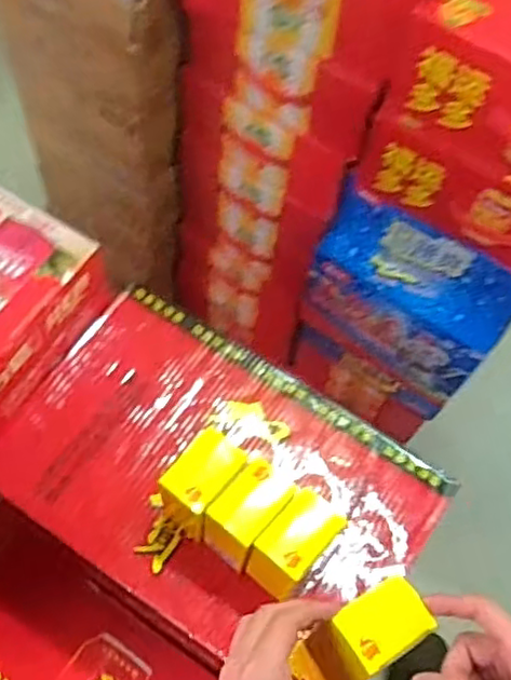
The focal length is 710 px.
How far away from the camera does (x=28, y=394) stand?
71.4 centimetres

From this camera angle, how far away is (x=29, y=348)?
66.3 centimetres

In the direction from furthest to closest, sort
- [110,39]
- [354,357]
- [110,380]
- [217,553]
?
[354,357]
[110,39]
[110,380]
[217,553]

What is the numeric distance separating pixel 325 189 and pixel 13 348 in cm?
51.8

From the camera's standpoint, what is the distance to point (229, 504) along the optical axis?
0.573m

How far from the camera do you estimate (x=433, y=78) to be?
2.549 ft

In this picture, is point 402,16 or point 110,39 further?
point 110,39

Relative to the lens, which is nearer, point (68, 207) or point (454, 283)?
point (454, 283)

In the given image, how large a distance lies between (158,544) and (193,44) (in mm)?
725

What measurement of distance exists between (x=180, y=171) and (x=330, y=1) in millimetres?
462

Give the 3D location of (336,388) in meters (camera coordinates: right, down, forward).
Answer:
(0.153, 0.098, 1.376)

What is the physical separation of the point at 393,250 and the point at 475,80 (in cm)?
29.4

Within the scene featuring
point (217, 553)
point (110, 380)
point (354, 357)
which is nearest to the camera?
point (217, 553)

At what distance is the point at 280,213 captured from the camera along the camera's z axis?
110.0 centimetres

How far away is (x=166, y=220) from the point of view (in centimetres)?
123.8

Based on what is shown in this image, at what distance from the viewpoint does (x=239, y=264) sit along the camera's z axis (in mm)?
1284

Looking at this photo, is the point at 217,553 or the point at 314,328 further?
the point at 314,328

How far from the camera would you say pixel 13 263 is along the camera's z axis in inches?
26.47

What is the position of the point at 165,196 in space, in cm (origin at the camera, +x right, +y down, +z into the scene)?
(-15.2, -23.2, 118.9)

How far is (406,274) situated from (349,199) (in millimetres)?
134

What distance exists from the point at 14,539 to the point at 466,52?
0.740 m

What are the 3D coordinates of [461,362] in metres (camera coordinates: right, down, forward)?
(0.289, 0.036, 1.023)

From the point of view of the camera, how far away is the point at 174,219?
1248mm
